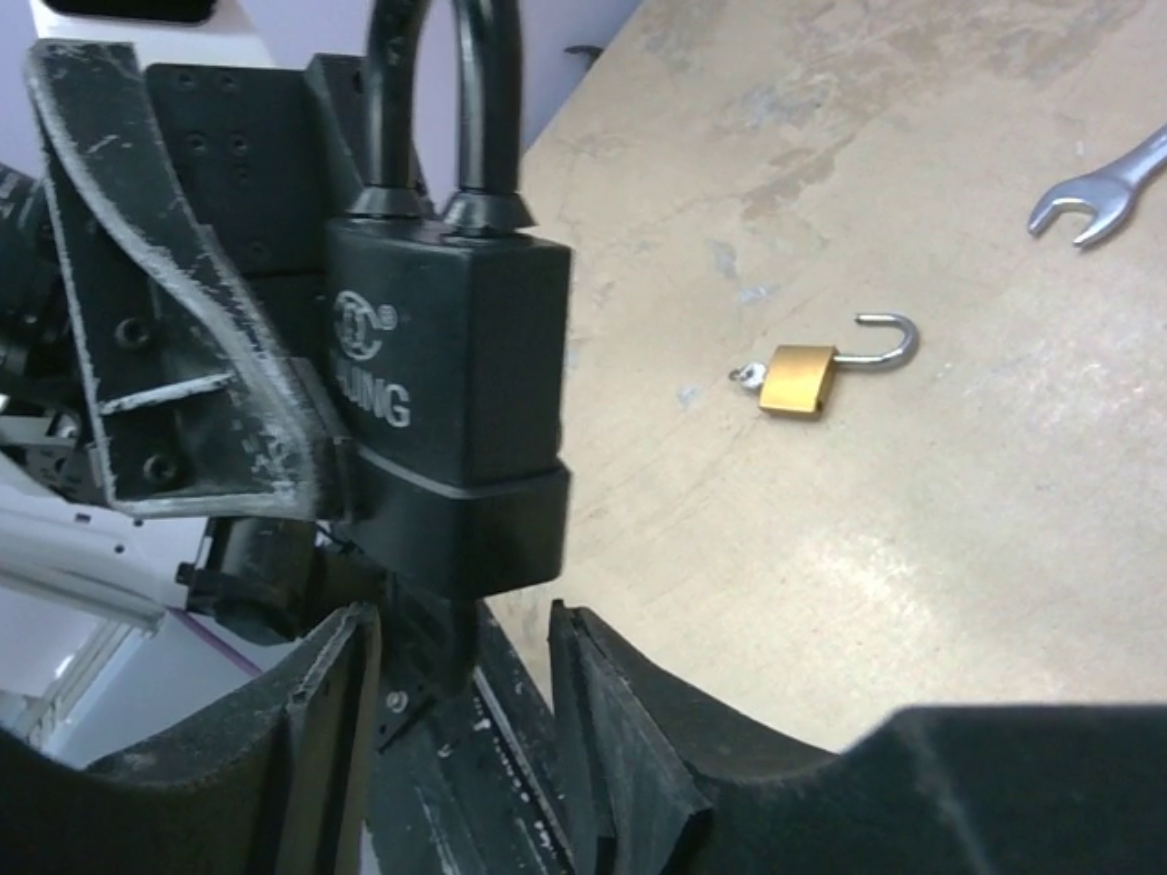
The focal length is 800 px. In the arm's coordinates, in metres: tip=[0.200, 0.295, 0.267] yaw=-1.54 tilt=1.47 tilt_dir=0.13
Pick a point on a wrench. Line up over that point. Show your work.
Wrench: at (1129, 183)
Going straight down, the gripper lands at: (465, 588)
Error right in the picture ≈ 0.154 m
Error up in the picture ≈ 0.222 m
Picture right, in the arm's axes = (cos(yaw), sin(yaw)) = (cos(-1.54), sin(-1.54)) = (0.031, -1.000)
Picture up, in the arm's axes = (-sin(yaw), cos(yaw)) = (1.000, 0.031)
Move = error right · picture right + error up · picture up = 0.154 · (0.031, -1.000) + 0.222 · (1.000, 0.031) = (0.227, -0.147) m
Target = tip + move = (0.200, 0.295) + (0.227, -0.147) = (0.427, 0.148) m
Distance to move = √(0.227² + (-0.147)²) = 0.270 m
Lined up before moving (within 0.02 m)? 0.270 ≥ 0.02, so no
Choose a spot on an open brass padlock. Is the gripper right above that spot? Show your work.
Open brass padlock: at (803, 374)
Going straight down, the gripper lands at: (465, 588)
Error right in the picture ≈ 0.005 m
Error up in the picture ≈ 0.196 m
Picture right, in the arm's axes = (cos(yaw), sin(yaw)) = (cos(-1.54), sin(-1.54)) = (0.031, -1.000)
Picture up, in the arm's axes = (-sin(yaw), cos(yaw)) = (1.000, 0.031)
Move = error right · picture right + error up · picture up = 0.005 · (0.031, -1.000) + 0.196 · (1.000, 0.031) = (0.196, 0.001) m
Target = tip + move = (0.200, 0.295) + (0.196, 0.001) = (0.396, 0.296) m
Distance to move = √(0.196² + 0.001²) = 0.196 m
Lined up (within 0.02 m)? 0.196 ≥ 0.02, so no
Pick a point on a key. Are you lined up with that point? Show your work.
Key: at (748, 376)
Going straight down, the gripper lands at: (465, 588)
Error right in the picture ≈ -0.026 m (measured in the arm's xy plane; from this camera angle, the point appears right of the landing spot)
Error up in the picture ≈ 0.219 m
Picture right, in the arm's axes = (cos(yaw), sin(yaw)) = (cos(-1.54), sin(-1.54)) = (0.031, -1.000)
Picture up, in the arm's axes = (-sin(yaw), cos(yaw)) = (1.000, 0.031)
Move = error right · picture right + error up · picture up = -0.026 · (0.031, -1.000) + 0.219 · (1.000, 0.031) = (0.218, 0.033) m
Target = tip + move = (0.200, 0.295) + (0.218, 0.033) = (0.418, 0.328) m
Distance to move = √(0.218² + 0.033²) = 0.220 m
Lined up (within 0.02 m)? 0.220 ≥ 0.02, so no
